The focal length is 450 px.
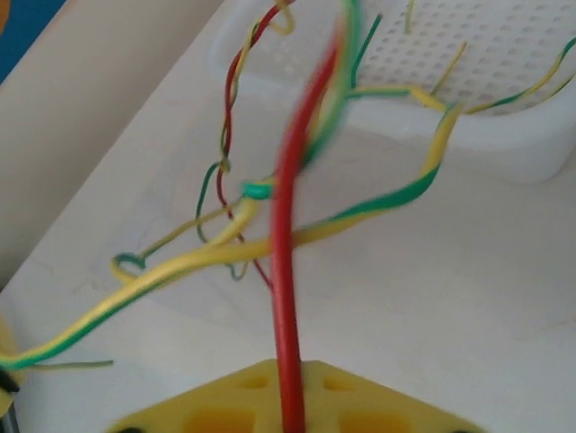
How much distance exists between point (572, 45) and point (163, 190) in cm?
37.4

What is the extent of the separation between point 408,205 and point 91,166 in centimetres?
53.0

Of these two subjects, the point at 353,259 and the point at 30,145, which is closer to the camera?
the point at 353,259

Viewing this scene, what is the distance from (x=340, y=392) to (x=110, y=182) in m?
0.533

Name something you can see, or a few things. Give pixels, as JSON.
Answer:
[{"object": "thick red cable", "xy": [289, 278]}]

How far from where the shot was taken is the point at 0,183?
60.2cm

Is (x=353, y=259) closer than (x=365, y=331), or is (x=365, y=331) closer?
(x=365, y=331)

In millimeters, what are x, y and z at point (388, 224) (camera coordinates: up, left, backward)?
(-5, -66, -297)

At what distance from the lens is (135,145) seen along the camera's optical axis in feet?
1.836

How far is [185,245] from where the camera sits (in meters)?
0.409

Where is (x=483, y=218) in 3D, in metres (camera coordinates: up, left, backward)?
(-0.001, -0.115, -0.262)

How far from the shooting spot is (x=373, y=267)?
0.288m

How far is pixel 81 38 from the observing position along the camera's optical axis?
1.960 ft

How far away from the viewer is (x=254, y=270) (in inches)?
13.64

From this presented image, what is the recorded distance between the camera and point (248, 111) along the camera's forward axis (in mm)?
452

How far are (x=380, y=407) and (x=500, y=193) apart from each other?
8.89 inches

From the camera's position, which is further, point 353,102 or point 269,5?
point 269,5

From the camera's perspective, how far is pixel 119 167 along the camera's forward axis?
55.8 centimetres
